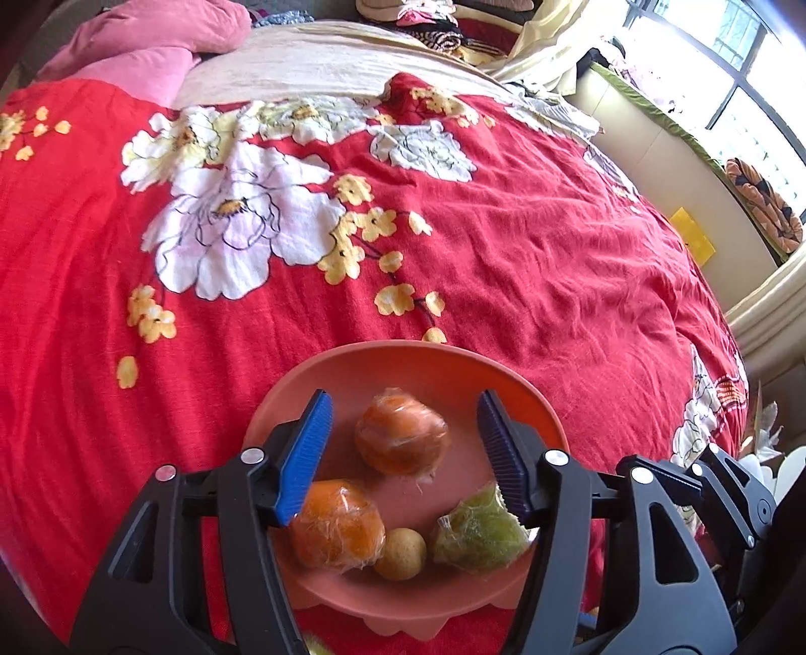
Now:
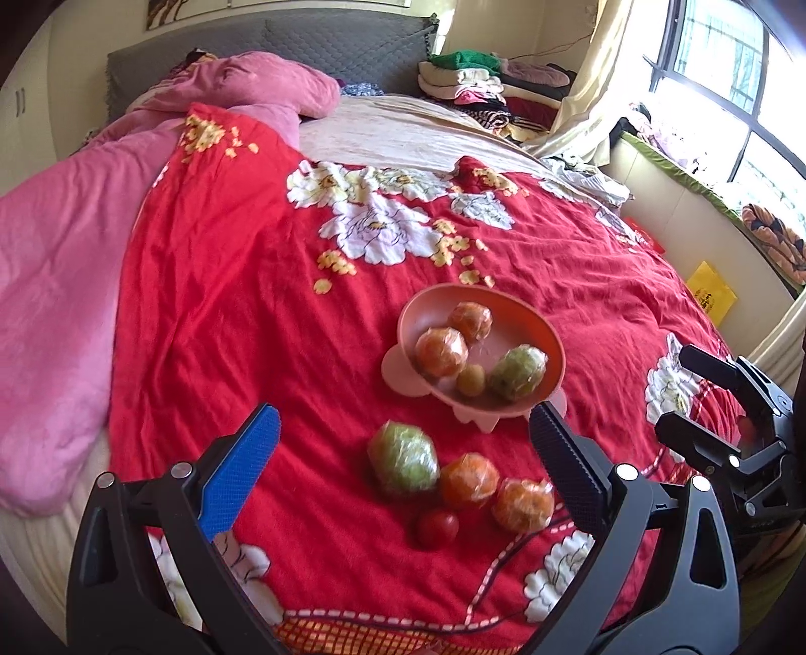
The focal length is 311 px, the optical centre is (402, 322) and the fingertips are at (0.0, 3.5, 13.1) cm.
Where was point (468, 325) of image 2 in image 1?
[395, 458]
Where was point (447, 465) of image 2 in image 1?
out of view
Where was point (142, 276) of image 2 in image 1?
out of view
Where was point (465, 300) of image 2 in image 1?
[386, 382]
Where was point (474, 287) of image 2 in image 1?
[403, 342]
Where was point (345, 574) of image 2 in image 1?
out of view
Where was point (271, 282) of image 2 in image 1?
[72, 368]
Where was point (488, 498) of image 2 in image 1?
out of view
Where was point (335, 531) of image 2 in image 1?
out of view
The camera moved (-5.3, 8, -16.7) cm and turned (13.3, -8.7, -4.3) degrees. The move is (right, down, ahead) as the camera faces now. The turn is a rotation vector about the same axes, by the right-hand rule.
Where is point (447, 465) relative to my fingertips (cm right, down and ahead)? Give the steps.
Same point in image 1: out of view, so can't triangulate
Estimated depth ≈ 19.7 cm
Right of the camera ≈ 3.1 cm
Down from the camera ≈ 9.9 cm
From the fingertips = (right, down, depth) − fingertips = (3.1, 9.9, 19.7) − (0.0, 3.5, 13.1) = (3.1, 6.4, 6.6) cm
Between the fingers? no
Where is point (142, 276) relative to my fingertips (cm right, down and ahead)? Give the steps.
Same point in image 1: out of view, so can't triangulate
Estimated depth ≈ 19.7 cm
Right of the camera ≈ -22.6 cm
Down from the camera ≈ -3.9 cm
From the fingertips = (right, down, depth) − fingertips = (-22.6, -3.9, 19.7) − (0.0, 3.5, 13.1) = (-22.6, -7.4, 6.6) cm
Between the fingers? no
